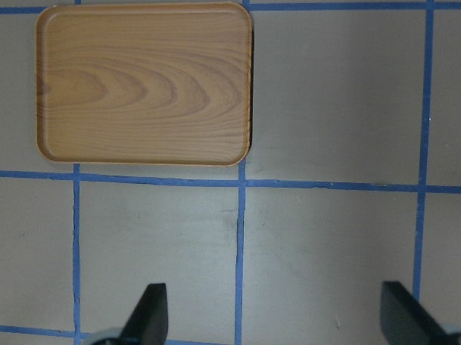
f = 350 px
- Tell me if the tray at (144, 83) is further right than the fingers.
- no
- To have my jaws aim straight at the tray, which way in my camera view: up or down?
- up
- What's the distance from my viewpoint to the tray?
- 0.494 m
